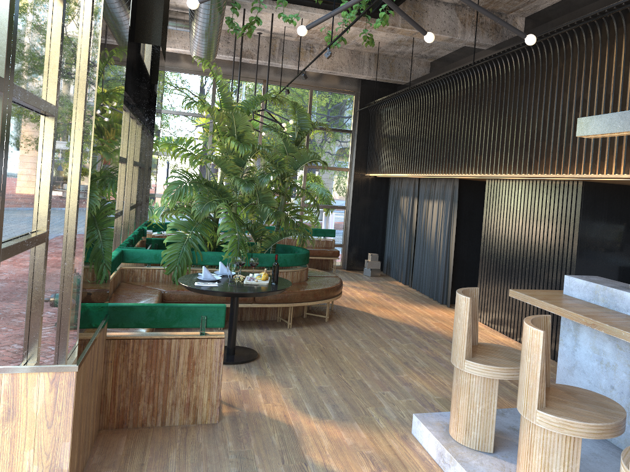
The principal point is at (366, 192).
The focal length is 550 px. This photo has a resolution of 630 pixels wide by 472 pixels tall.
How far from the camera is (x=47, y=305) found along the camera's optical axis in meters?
2.69

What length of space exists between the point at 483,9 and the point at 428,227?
6.88 metres

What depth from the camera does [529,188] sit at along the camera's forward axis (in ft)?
22.3

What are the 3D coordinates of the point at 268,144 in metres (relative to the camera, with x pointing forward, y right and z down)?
(11.15, -2.01, -0.99)

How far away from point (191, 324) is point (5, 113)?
190cm

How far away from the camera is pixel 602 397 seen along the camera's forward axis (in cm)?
302

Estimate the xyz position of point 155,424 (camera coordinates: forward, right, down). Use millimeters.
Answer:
(3807, -1473, 1619)

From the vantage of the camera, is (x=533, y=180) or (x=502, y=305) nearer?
(x=533, y=180)

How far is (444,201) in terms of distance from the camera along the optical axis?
892cm

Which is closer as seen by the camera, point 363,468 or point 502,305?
point 363,468

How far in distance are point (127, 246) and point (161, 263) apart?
55cm

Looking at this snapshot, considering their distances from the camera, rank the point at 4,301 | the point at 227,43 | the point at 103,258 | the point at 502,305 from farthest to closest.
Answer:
the point at 227,43 > the point at 502,305 > the point at 103,258 > the point at 4,301

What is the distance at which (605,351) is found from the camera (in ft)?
12.8

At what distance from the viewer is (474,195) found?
29.2 feet

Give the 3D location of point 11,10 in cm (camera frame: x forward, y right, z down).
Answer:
(257, -167, -86)

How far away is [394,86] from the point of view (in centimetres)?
1168

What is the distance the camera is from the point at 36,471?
2.69 meters

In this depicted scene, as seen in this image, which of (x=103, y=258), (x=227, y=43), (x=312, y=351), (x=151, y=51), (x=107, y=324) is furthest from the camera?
(x=227, y=43)

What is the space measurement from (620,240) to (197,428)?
4.71 meters

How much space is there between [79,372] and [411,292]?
7.19 m

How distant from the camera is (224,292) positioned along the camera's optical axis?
488cm

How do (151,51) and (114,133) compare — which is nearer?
(114,133)

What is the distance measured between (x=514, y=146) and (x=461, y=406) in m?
3.47
